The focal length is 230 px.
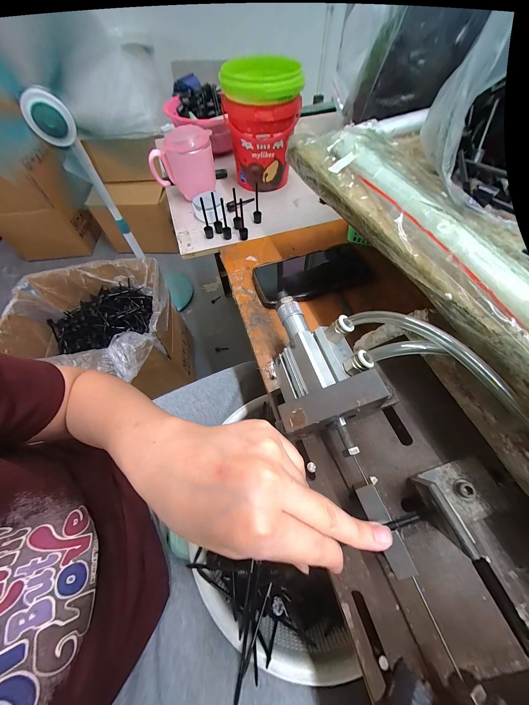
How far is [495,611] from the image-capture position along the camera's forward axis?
0.140m

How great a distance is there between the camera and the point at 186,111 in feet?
1.529

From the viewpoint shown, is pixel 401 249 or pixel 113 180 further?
pixel 113 180

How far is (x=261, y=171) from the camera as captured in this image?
1.426 ft

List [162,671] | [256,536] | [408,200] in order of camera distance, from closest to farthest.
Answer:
1. [256,536]
2. [408,200]
3. [162,671]

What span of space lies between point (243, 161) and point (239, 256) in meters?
0.207

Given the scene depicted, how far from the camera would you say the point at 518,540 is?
0.148 m

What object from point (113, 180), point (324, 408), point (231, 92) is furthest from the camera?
point (113, 180)

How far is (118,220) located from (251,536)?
1.138 meters

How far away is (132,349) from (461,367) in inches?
25.28

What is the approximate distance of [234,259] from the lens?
1.213 ft

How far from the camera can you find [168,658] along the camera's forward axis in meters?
0.254

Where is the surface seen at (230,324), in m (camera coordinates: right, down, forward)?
(-0.174, -0.143, 1.168)

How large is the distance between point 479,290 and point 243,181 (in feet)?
1.586

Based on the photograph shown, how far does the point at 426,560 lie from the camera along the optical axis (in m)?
0.156

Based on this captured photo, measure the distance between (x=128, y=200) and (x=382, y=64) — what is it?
1.460 metres

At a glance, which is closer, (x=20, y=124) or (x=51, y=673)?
(x=51, y=673)

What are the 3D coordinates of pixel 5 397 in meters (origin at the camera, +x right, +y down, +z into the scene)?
(-0.199, 0.034, 0.175)

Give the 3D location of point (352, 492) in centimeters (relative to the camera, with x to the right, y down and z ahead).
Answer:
(7.2, 11.5, 18.6)

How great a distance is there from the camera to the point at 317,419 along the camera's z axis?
0.148m

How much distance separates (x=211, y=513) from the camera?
112 millimetres

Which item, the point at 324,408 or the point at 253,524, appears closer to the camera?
the point at 253,524

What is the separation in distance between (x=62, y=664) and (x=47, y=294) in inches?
39.32
